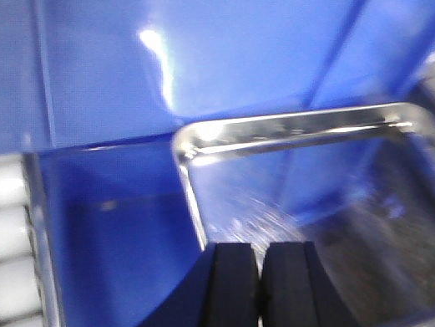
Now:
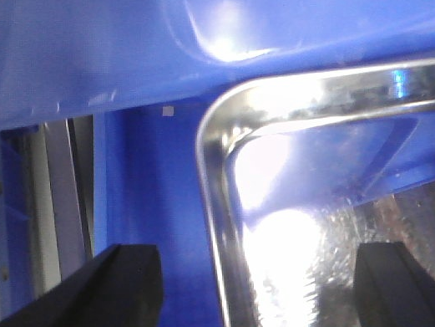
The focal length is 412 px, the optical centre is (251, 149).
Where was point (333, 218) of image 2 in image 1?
[249, 221]
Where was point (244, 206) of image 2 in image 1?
[195, 195]
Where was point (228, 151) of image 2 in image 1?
[187, 158]
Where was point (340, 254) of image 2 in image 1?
[254, 239]
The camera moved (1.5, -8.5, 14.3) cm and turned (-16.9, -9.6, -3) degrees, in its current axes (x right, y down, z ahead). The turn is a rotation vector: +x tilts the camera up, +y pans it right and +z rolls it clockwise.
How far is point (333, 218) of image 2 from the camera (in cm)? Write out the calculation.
Match in image 1: (249, 221)
Lens distortion: small
Corrected for the turn = (249, 221) rotated by (16.9, 9.6, 3) degrees = (318, 100)
Disparity in y = 100 - 218 = -118 px
Pixels from centre = 100 - 149 = -49 px
Depth = (focal length * move down - pixels from centre * move ahead) / disparity = (412 * (-8.5) - (-49) * 14.3) / (-118) = (-3502 - (-700.7)) / (-118) = -2801.3 / (-118) = 23.7 cm
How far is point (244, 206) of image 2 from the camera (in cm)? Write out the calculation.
Match in image 1: (195, 195)
Lens distortion: small
Corrected for the turn = (195, 195) rotated by (16.9, 9.6, 3) degrees = (265, 71)
Disparity in y = 71 - 206 = -135 px
Pixels from centre = 71 - 149 = -78 px
Depth = (focal length * move down - pixels from centre * move ahead) / disparity = (412 * (-8.5) - (-78) * 14.3) / (-135) = (-3502 - (-1115.4)) / (-135) = -2386.6 / (-135) = 17.7 cm
